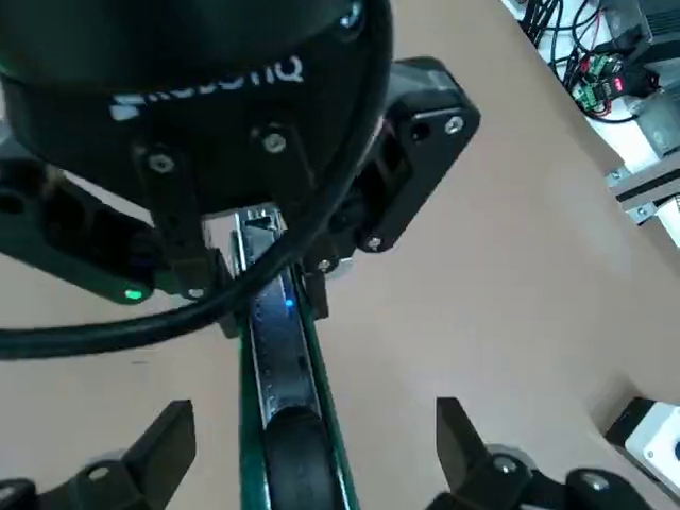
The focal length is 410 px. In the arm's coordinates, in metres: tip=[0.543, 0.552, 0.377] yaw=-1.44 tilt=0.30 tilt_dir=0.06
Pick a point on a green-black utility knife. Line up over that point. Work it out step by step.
Green-black utility knife: at (282, 356)
Spot straight below the gripper: (318, 400)
Error right in the image ≈ -0.012 m
Error up in the image ≈ 0.018 m
Image right, in the arm's axes = (cos(yaw), sin(yaw)) = (cos(-1.44), sin(-1.44)) = (0.130, -0.991)
Image up, in the arm's axes = (-sin(yaw), cos(yaw)) = (0.991, 0.130)
Move = error right × image right + error up × image up = -0.012 × (0.130, -0.991) + 0.018 × (0.991, 0.130) = (0.016, 0.014) m
Goal = tip + move = (0.543, 0.552) + (0.016, 0.014) = (0.559, 0.566) m
Length of the move = √(0.016² + 0.014²) = 0.021 m
Lined up already (within 0.02 m)? 0.021 ≥ 0.02, so no
